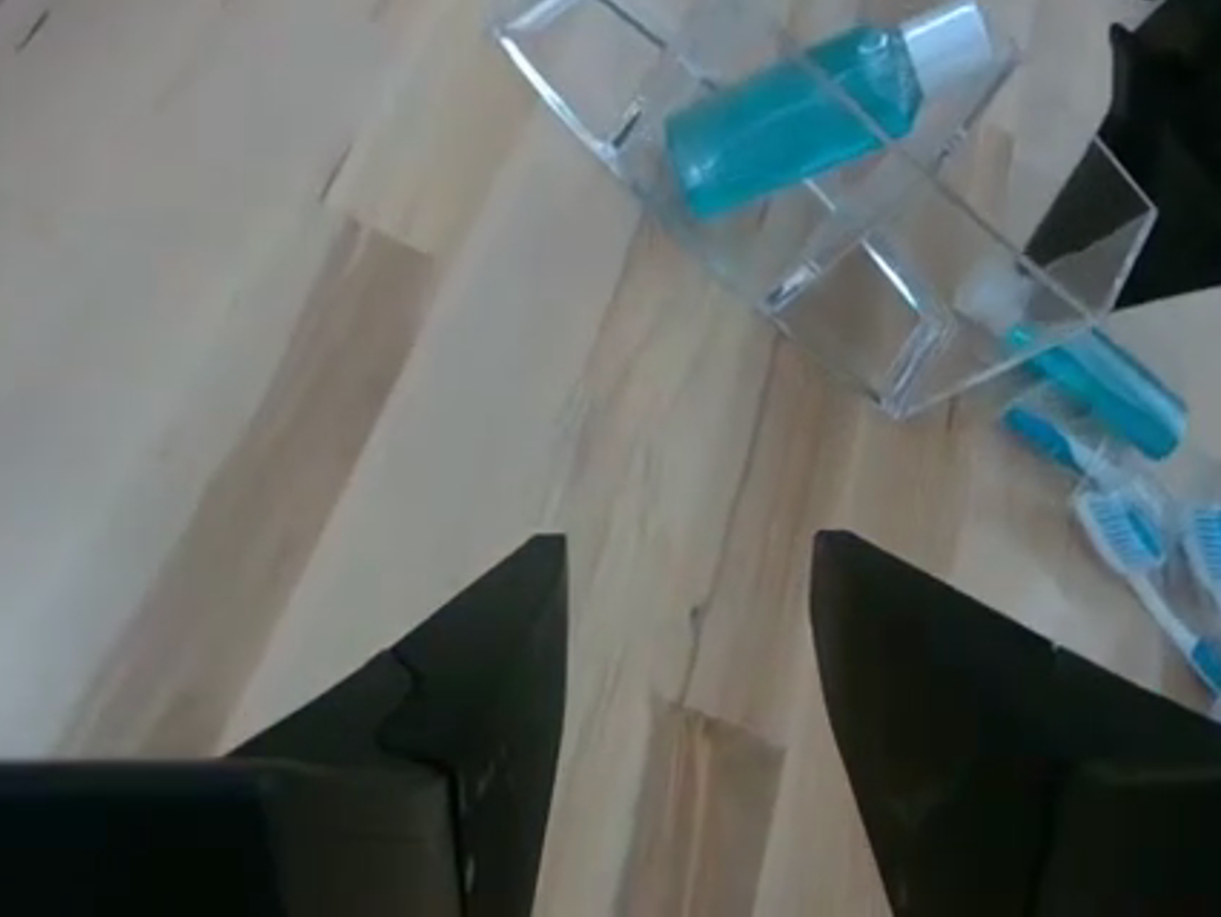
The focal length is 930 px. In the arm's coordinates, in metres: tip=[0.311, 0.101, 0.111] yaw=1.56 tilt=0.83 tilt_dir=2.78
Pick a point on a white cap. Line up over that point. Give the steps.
White cap: at (944, 32)
Going straight down, the gripper lands at: (474, 695)
Gap right in the picture: about 0.090 m
Gap up in the picture: about 0.153 m
Picture right, in the arm's axes = (cos(yaw), sin(yaw)) = (cos(1.56), sin(1.56)) = (0.011, 1.000)
Picture up, in the arm's axes = (-sin(yaw), cos(yaw)) = (-1.000, 0.011)
Move = gap right * picture right + gap up * picture up = 0.090 * (0.011, 1.000) + 0.153 * (-1.000, 0.011) = (-0.152, 0.092) m
Goal = tip + move = (0.311, 0.101) + (-0.152, 0.092) = (0.159, 0.193) m
Distance to move = sqrt((-0.152)^2 + 0.092^2) = 0.178 m
Lined up already (within 0.02 m)? 0.178 >= 0.02, so no
